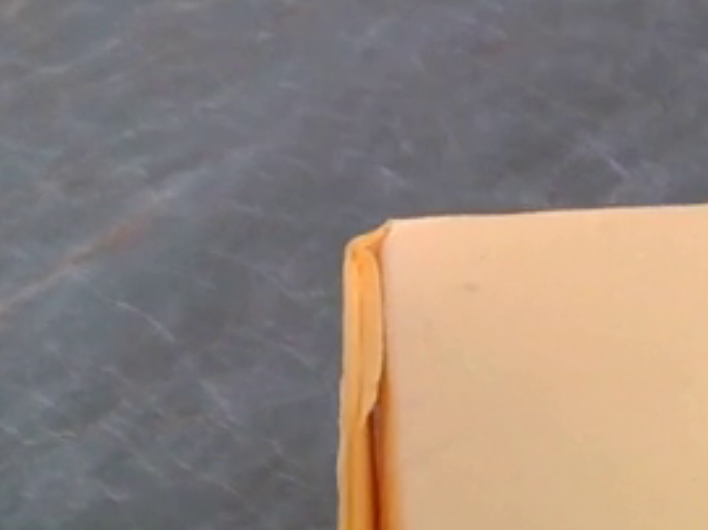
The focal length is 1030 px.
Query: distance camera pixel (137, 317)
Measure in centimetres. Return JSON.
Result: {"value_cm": 25.4}
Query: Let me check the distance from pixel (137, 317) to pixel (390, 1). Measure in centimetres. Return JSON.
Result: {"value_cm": 17.1}
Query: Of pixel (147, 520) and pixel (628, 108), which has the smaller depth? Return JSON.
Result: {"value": "pixel (147, 520)"}
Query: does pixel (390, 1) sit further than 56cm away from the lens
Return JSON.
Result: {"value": false}
